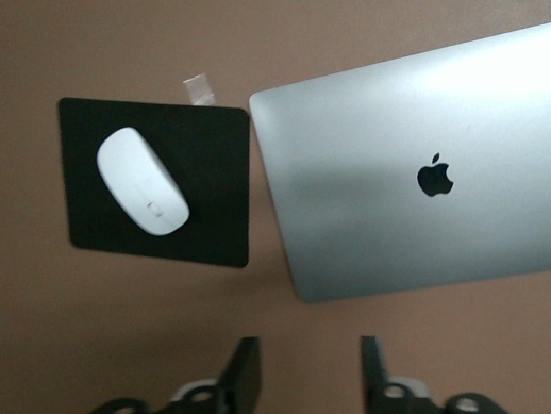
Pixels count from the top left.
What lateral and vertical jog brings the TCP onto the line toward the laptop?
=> Aligning the claw with the laptop in the gripper's own frame takes 11.3 cm to the right and 7.9 cm up.
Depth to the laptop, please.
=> In camera coordinates, the laptop has a depth of 36.5 cm.
